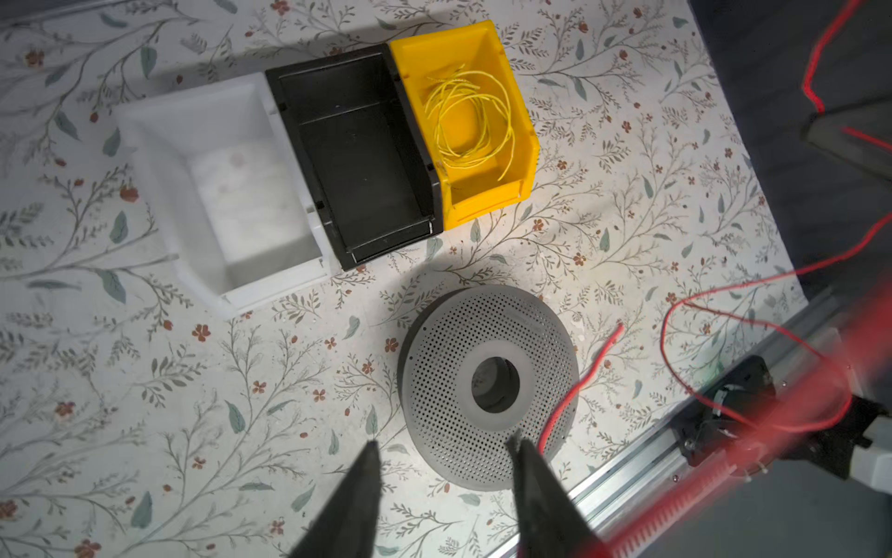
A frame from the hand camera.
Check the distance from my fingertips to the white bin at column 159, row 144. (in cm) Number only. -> 36.7
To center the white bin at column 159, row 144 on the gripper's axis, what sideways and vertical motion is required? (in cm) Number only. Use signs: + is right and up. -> -26.0, 6.3
